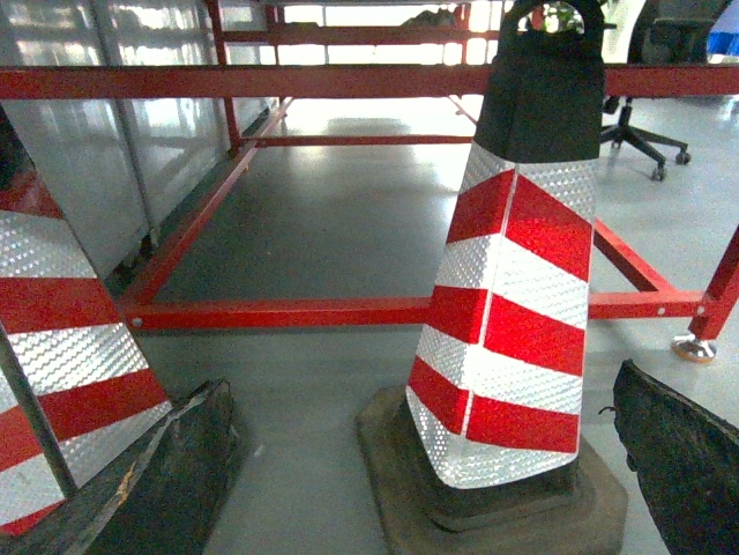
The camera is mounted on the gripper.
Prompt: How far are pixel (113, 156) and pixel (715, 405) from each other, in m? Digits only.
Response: 1.41

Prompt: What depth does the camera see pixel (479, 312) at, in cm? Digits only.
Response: 52

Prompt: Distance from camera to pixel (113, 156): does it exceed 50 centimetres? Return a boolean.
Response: true

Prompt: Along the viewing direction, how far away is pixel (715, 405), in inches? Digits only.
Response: 34

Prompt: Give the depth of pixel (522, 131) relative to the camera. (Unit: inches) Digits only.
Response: 17

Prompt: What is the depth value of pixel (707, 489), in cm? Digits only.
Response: 8

